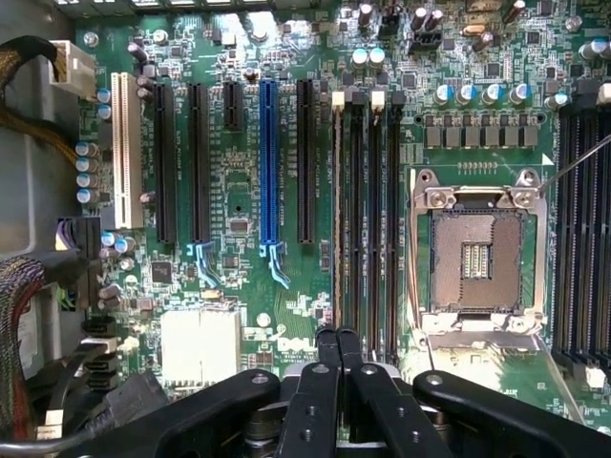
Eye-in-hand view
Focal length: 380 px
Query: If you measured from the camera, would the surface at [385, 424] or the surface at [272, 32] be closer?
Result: surface at [385, 424]
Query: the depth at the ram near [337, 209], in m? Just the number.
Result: 0.213
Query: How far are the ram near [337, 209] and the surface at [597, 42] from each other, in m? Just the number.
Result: 0.162
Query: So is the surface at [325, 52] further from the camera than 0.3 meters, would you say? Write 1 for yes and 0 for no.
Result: 0
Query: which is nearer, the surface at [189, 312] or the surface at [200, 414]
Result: surface at [200, 414]
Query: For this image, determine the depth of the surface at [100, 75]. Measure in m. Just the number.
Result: 0.219
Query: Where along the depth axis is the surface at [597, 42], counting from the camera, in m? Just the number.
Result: 0.196
